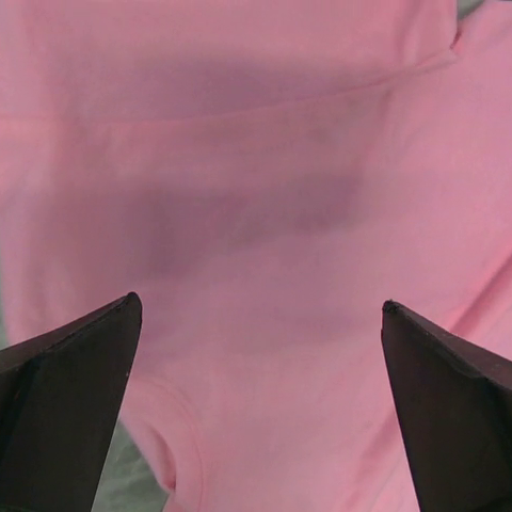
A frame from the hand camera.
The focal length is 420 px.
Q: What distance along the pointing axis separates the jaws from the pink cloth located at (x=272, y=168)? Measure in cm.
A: 7.9 cm
